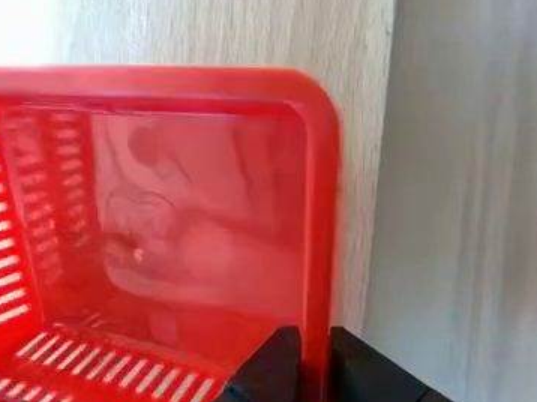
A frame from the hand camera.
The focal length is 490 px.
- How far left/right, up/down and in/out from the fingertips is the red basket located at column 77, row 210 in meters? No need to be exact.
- 0.08 m left / 0.01 m up / 0.08 m forward
